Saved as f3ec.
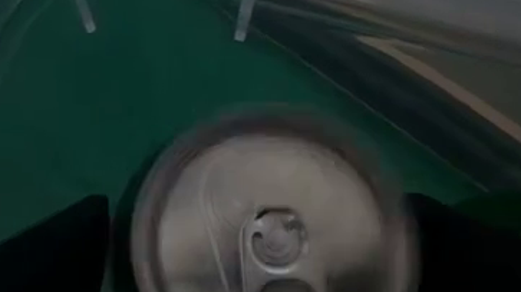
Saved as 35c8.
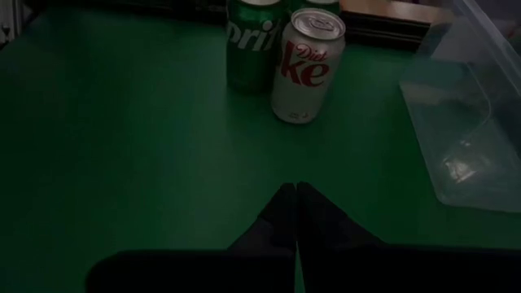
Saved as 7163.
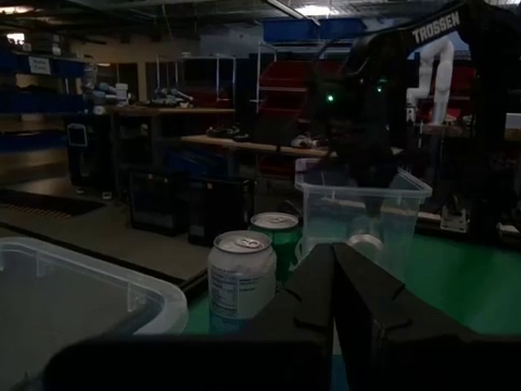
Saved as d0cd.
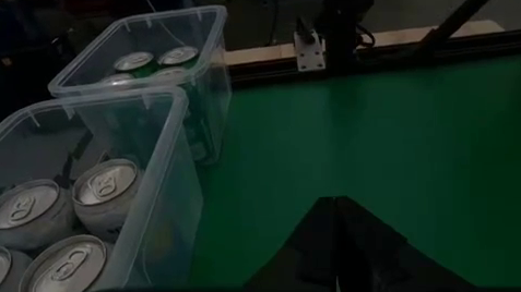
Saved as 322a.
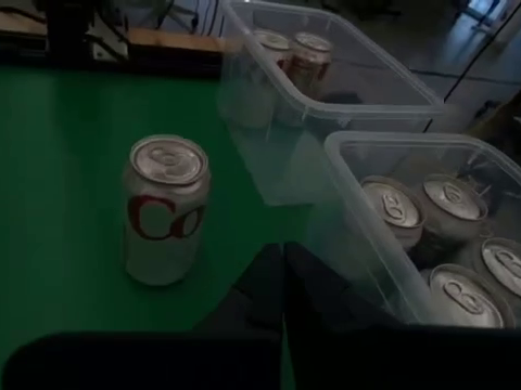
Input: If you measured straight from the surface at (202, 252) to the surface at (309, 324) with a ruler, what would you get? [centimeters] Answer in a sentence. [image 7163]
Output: Measured point to point, the surface at (202, 252) and the surface at (309, 324) are 270.8 centimetres apart.
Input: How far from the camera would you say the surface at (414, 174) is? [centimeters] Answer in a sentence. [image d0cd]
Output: The camera is separated from the surface at (414, 174) by 42.0 centimetres.
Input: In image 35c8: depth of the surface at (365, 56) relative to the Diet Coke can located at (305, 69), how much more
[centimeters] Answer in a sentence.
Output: The range offset of the surface at (365, 56) beyond the Diet Coke can located at (305, 69) is 18.6 centimetres.
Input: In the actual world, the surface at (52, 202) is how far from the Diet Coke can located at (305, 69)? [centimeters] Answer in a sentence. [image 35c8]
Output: Between the surface at (52, 202) and the Diet Coke can located at (305, 69), the distance is 27.7 centimetres.
